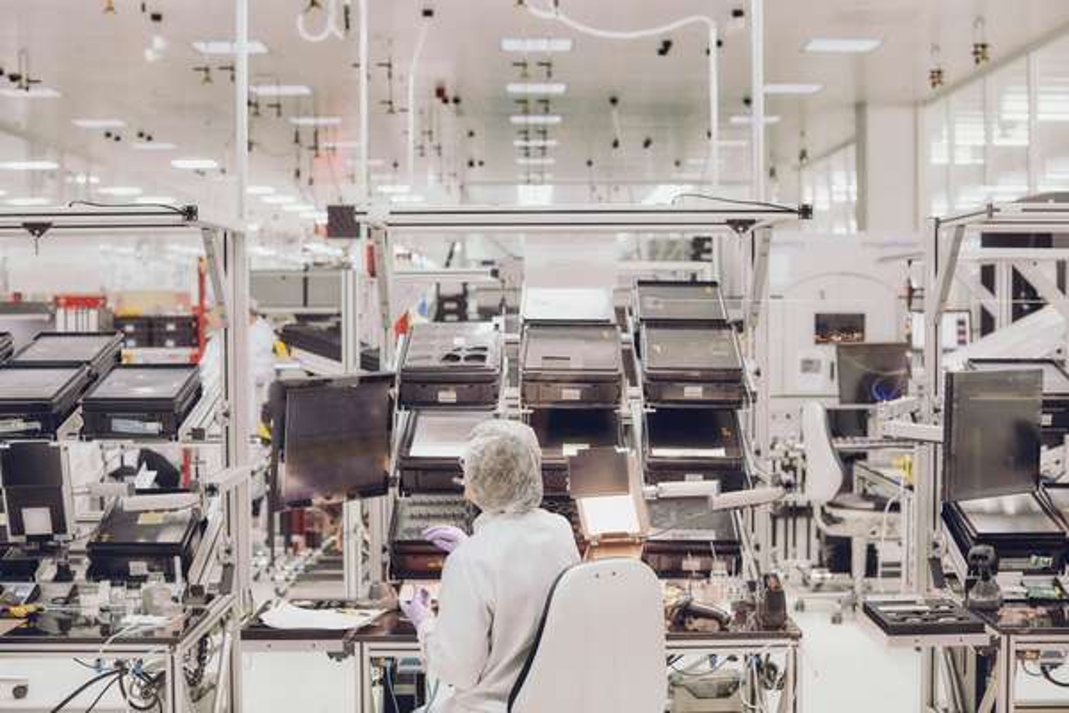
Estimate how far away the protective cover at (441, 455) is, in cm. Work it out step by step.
Endpoints: (408, 417), (494, 417)
Real size ≈ 29.3 cm
Size in the image = 494 - 408 = 86 px
Focal length ≈ 1050 px
Depth = focal length × real size / size in the image = 1050 × 29.3 / 86 = 357.7 cm
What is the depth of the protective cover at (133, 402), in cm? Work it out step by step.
Endpoints: (81, 400), (199, 400)
Real size ≈ 38.3 cm
Size in the image = 199 - 81 = 118 px
Depth = focal length × real size / size in the image = 1050 × 38.3 / 118 = 340.8 cm
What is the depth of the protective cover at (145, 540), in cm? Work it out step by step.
Endpoints: (87, 544), (197, 547)
Real size ≈ 34.9 cm
Size in the image = √((197 - 87)² + (547 - 544)²) = 110 px
Depth = focal length × real size / size in the image = 1050 × 34.9 / 110 = 333.1 cm
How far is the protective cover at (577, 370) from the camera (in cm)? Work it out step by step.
Endpoints: (519, 363), (622, 363)
Real size ≈ 35.3 cm
Size in the image = 622 - 519 = 103 px
Depth = focal length × real size / size in the image = 1050 × 35.3 / 103 = 359.9 cm
